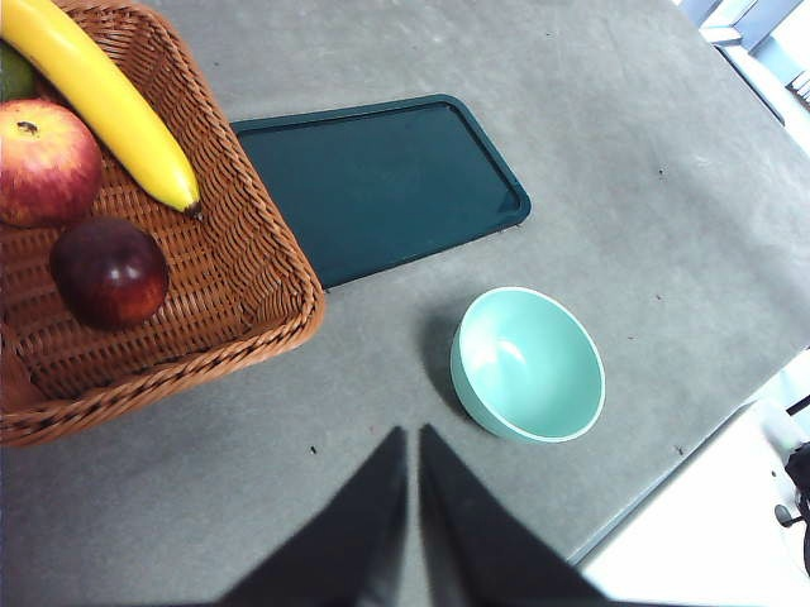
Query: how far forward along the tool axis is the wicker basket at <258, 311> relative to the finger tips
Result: About 25.7 centimetres along the axis.
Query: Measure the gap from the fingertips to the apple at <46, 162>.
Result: roughly 30.7 centimetres
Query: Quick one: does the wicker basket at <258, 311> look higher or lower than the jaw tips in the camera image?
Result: In the camera image, the wicker basket at <258, 311> appears higher than the jaw tips.
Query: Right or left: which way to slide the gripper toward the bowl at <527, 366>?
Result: The answer is right.
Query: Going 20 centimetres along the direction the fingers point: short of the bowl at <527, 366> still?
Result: Yes.
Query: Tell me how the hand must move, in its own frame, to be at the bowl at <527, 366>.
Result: The gripper should go 9.1 centimetres right, 14.2 centimetres down and 31.9 centimetres forward.
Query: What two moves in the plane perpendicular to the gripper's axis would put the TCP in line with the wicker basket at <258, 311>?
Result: Shift 10.6 centimetres left and 7.0 centimetres down.
